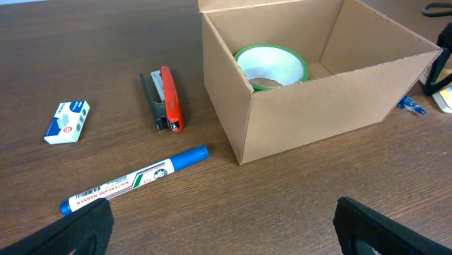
Find how much the green tape roll is above or below the end effector axis, per the wrist camera. Use metres. -> Target offset 0.022 m up.
So is the green tape roll left of the fingers, or right of them? -> I'd say right.
Please estimate how far the box at column 69, row 117 lies ahead of the gripper tips along its pointing axis. Use metres. -> Approximately 0.162 m.
Operator check: the box at column 69, row 117 left or right of TCP? -> Left, judging by the image.
Is the closest approach of the TCP's axis to the blue-capped white marker at column 138, row 178 within 0.05 m? -> nope
